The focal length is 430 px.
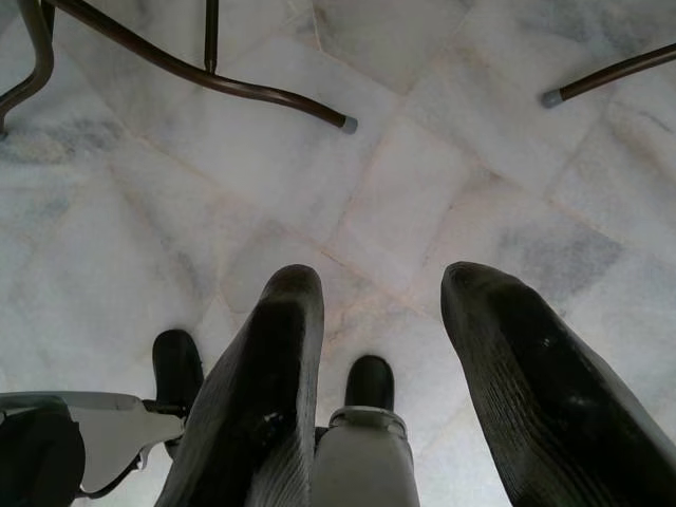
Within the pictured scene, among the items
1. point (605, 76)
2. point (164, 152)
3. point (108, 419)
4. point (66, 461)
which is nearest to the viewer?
point (66, 461)

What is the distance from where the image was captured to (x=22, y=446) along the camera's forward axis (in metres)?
0.303

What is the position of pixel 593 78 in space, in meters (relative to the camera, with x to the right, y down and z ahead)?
(0.381, -0.259, 0.639)

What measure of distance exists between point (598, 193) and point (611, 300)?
0.548 feet

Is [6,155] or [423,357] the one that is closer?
[423,357]

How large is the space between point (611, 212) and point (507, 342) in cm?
72.3

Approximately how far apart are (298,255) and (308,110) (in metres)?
0.225

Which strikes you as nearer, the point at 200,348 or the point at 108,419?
the point at 108,419

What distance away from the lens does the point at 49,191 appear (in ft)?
2.430

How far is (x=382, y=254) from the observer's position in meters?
0.681

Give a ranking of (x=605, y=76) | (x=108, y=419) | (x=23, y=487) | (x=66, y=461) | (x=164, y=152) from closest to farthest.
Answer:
1. (x=23, y=487)
2. (x=66, y=461)
3. (x=108, y=419)
4. (x=605, y=76)
5. (x=164, y=152)

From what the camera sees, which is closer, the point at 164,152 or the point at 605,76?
the point at 605,76

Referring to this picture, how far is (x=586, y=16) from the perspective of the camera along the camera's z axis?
727 millimetres

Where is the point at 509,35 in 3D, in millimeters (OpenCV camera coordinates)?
(293, -371, 731)

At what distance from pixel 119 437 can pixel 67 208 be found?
1.566ft

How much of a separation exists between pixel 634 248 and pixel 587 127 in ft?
0.678

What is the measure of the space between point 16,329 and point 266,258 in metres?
0.435

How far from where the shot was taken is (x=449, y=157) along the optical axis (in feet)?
2.291

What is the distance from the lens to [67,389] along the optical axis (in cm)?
68.8

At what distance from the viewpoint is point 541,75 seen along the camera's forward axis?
71.3cm

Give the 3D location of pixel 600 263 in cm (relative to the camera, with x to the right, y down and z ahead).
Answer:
(40.1, 1.9, 65.5)

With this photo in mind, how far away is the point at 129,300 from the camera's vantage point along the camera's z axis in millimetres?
699

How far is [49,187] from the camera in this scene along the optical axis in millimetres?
742
